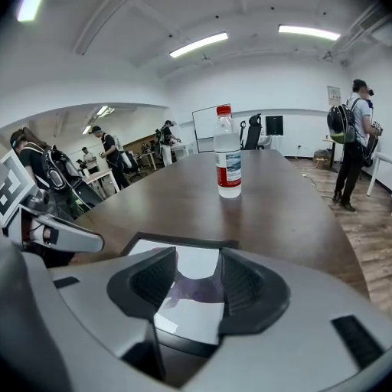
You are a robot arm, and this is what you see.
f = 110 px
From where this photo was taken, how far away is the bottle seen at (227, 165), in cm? Around 25.9 cm.
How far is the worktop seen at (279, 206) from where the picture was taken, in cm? I'd say 23.8 cm.
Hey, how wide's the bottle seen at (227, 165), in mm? 62 mm, roughly.
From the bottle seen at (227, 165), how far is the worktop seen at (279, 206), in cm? 15.6 cm
